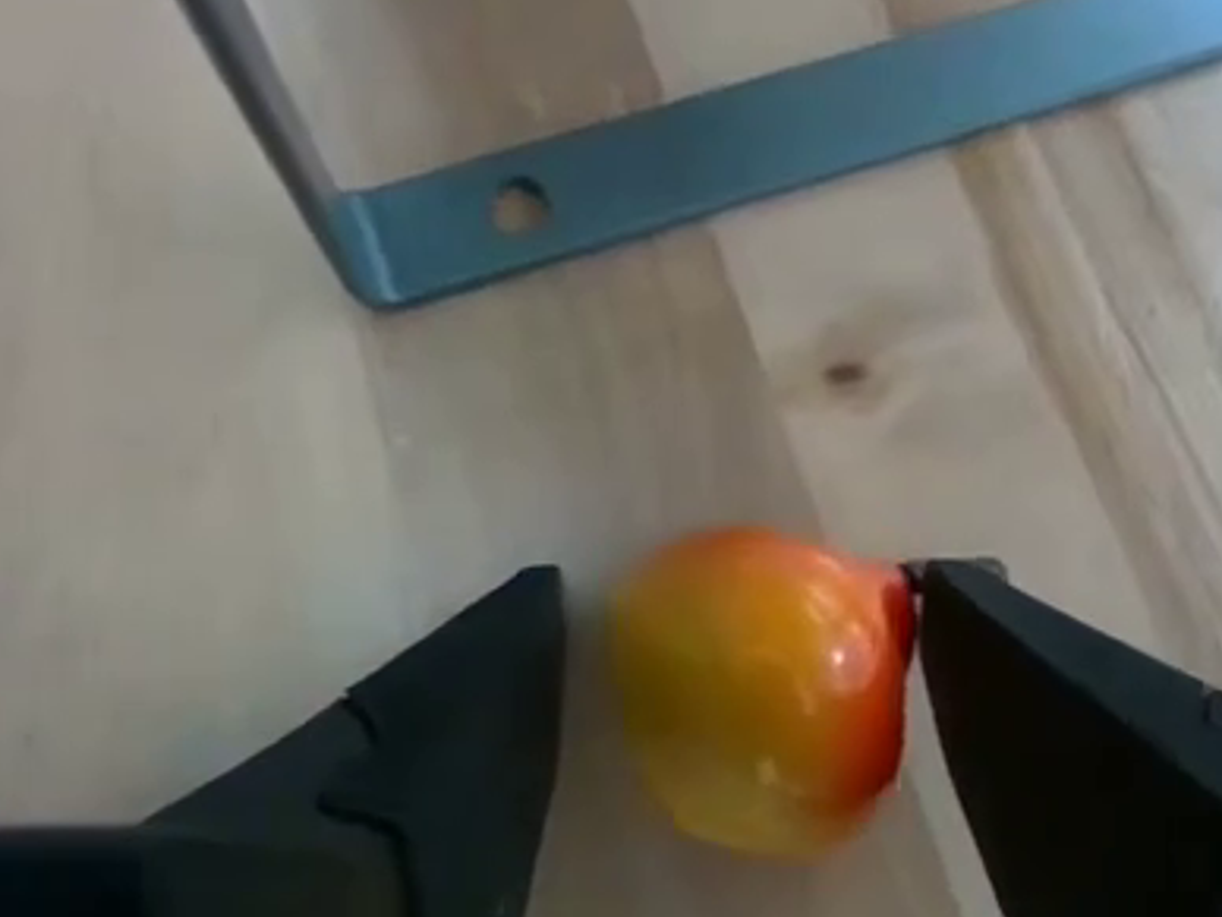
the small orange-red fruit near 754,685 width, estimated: 3 cm
